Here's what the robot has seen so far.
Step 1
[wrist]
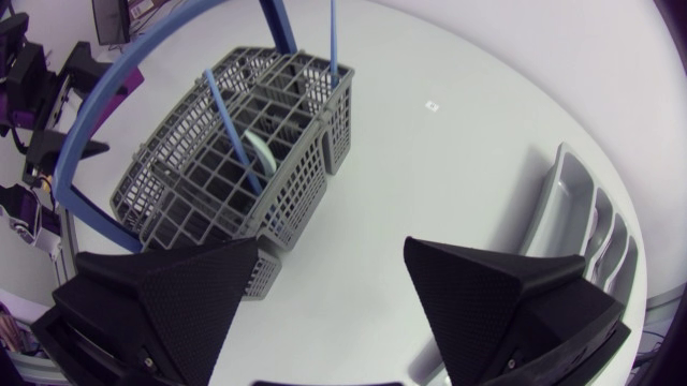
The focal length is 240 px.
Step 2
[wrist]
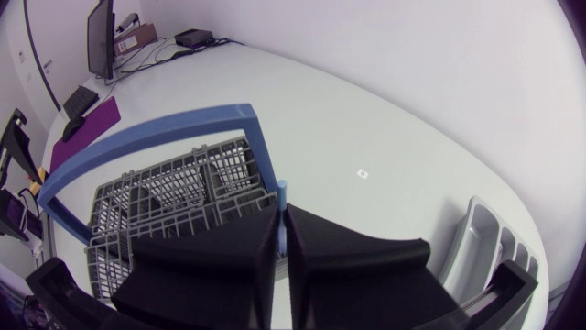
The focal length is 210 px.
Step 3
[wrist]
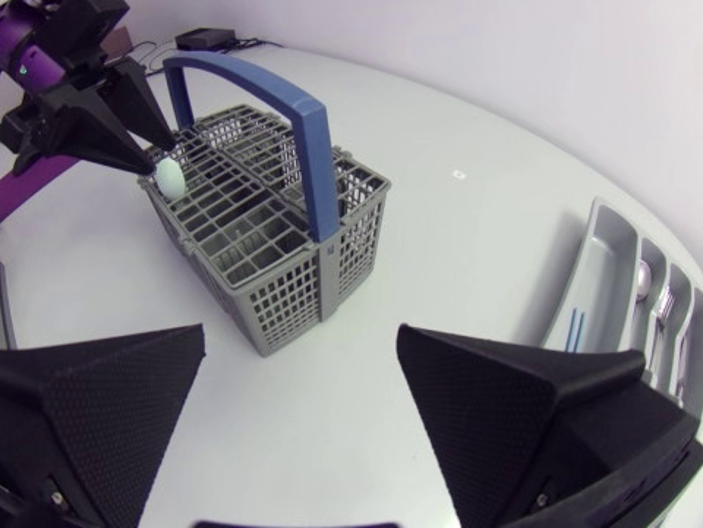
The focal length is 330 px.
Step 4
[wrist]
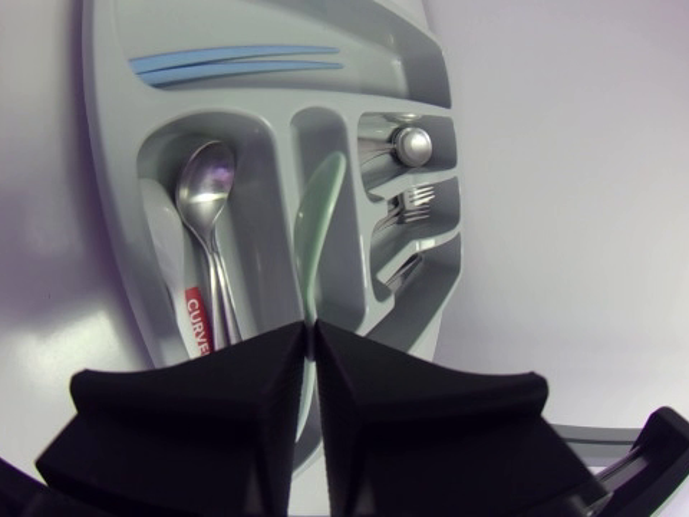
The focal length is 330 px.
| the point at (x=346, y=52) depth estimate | 9.2 inches. |
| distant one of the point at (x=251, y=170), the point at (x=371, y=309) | The point at (x=371, y=309). |
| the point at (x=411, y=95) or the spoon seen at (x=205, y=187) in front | The spoon seen at (x=205, y=187). |
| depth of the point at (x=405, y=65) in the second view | 16.3 inches. |
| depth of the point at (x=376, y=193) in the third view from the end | 12.4 inches. |
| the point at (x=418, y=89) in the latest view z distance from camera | 13.1 inches. |
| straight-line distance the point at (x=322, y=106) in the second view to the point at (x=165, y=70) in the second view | 25.1 inches. |
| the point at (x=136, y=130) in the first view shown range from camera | 14.2 inches. |
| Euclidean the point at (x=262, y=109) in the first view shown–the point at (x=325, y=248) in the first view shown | 6.0 inches. |
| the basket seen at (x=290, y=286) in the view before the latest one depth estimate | 9.1 inches. |
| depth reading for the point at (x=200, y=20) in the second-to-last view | 38.0 inches. |
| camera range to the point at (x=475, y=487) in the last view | 1.2 inches. |
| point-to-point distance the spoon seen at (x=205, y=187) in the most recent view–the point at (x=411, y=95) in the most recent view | 11.9 inches. |
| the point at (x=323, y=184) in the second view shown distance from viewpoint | 13.1 inches. |
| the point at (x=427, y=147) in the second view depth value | 15.1 inches. |
